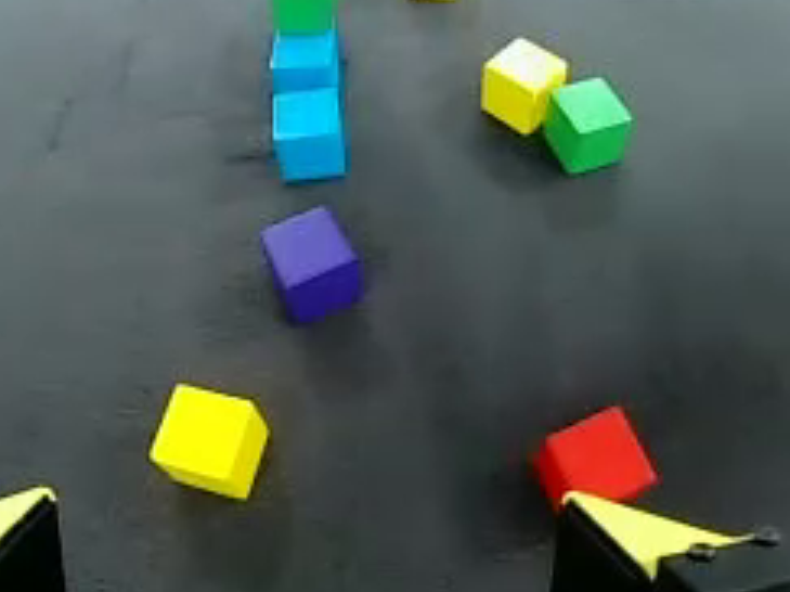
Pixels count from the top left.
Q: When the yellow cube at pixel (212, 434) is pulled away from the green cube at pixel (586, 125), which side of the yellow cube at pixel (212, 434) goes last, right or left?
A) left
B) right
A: B) right
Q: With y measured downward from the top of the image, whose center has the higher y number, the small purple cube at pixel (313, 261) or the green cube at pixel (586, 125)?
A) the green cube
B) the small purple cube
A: B) the small purple cube
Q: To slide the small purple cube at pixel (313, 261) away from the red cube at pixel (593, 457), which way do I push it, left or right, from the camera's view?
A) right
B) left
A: B) left
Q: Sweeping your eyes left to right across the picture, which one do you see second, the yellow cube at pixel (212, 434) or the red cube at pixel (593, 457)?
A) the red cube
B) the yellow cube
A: A) the red cube
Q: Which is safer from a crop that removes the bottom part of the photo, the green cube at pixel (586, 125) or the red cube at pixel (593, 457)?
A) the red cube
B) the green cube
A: B) the green cube
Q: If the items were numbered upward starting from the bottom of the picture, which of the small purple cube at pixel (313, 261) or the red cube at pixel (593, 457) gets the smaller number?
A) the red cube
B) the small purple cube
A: A) the red cube
